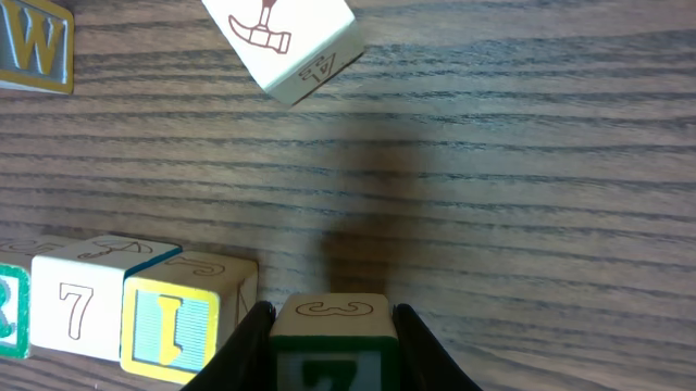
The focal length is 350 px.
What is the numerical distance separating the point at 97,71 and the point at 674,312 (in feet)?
0.70

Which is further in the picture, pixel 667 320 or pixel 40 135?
pixel 40 135

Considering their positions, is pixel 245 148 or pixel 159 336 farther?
pixel 245 148

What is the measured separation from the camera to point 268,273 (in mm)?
128

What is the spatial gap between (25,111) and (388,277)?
151mm

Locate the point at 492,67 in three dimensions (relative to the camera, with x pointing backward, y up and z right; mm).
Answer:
(-112, 40, 47)

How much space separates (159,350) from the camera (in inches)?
4.04

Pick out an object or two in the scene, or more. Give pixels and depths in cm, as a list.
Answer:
- green-framed cube (330, 353): 7.3 cm
- white cube (75, 310): 10.5 cm
- green-lettered cube (331, 313): 8.5 cm
- yellow-and-blue cube (174, 325): 10.1 cm
- hammer cube (289, 39): 9.0 cm

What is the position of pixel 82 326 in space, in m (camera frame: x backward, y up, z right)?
(-0.105, -0.040, -0.079)

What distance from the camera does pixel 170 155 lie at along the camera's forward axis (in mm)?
128

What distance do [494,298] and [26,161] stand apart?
0.18 m

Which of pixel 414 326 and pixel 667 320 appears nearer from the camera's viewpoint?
pixel 414 326

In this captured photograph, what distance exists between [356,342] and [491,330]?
69 millimetres

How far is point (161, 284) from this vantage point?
0.10 meters

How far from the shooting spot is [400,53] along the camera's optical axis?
0.12 metres

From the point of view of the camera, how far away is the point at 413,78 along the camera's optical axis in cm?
11.5

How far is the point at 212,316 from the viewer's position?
0.10m

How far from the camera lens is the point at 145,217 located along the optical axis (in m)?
0.13
